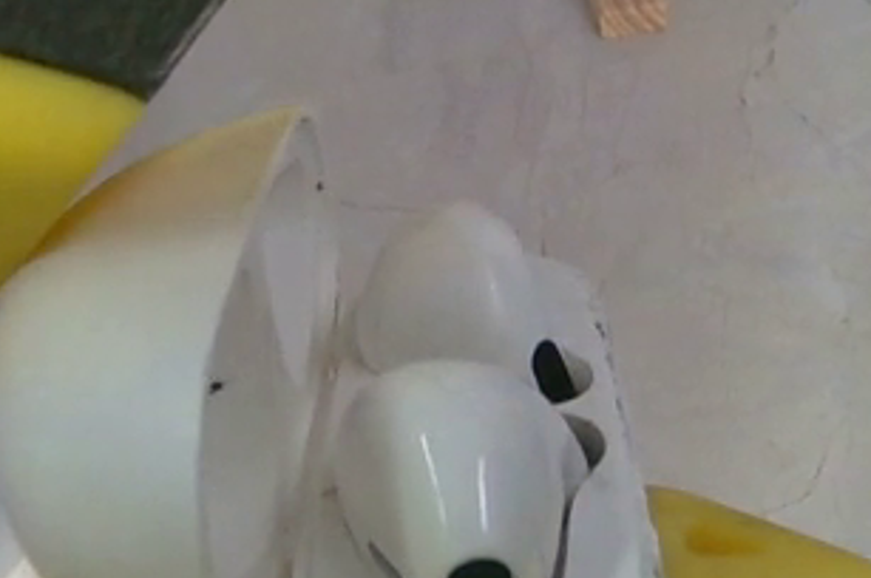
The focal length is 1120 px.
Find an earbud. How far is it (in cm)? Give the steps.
Location: (458, 466)
Opposite edges: (334, 469), (562, 530)
Span in pixels = √((562 − 334)² + (530 − 469)²) = 236 px
Real span ≈ 1.2 cm
Depth = focal length × real span / span in pixels = 1120 × 1.2 / 236 = 5.7 cm
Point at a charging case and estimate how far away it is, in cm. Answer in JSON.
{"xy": [168, 375], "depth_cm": 5.3}
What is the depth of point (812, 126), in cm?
44.4
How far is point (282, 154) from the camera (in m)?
0.07
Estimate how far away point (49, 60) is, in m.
0.06
